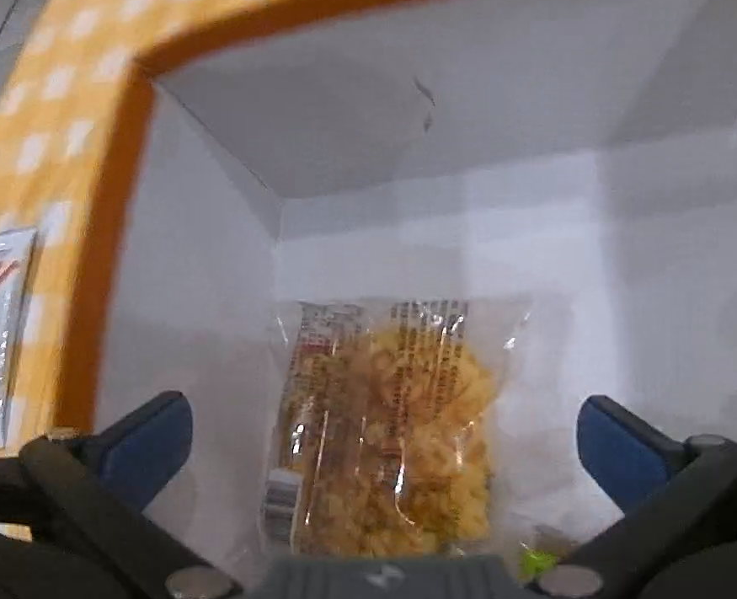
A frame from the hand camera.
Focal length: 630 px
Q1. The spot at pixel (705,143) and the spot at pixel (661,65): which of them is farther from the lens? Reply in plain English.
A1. As for the spot at pixel (705,143) and the spot at pixel (661,65), the farther away is the spot at pixel (705,143).

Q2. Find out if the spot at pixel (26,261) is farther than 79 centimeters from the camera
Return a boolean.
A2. False

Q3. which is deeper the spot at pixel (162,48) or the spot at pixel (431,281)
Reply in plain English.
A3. Comparing the spot at pixel (162,48) with the spot at pixel (431,281), the object at greater depth is the spot at pixel (431,281).

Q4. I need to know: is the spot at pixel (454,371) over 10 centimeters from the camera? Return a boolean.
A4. True

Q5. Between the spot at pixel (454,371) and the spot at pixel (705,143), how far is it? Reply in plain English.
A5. The segment joining the spot at pixel (705,143) and the spot at pixel (454,371) has a length of 12.6 centimeters.

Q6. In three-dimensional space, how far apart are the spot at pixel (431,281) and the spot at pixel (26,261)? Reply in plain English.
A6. The estimated distance from the spot at pixel (26,261) to the spot at pixel (431,281) is 25.1 centimeters.

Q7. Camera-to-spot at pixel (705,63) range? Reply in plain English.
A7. As far as I can tell, the spot at pixel (705,63) is 16.9 centimeters from the camera.

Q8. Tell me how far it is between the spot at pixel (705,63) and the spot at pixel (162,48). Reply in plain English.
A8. The real-world distance between the spot at pixel (705,63) and the spot at pixel (162,48) is approximately 17.4 centimeters.

